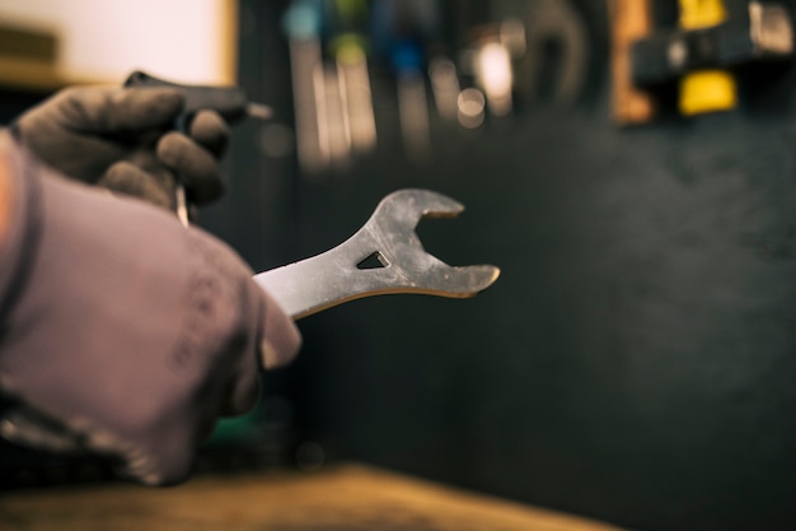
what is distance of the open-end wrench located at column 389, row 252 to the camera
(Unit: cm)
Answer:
Its depth is about 65.3 cm.
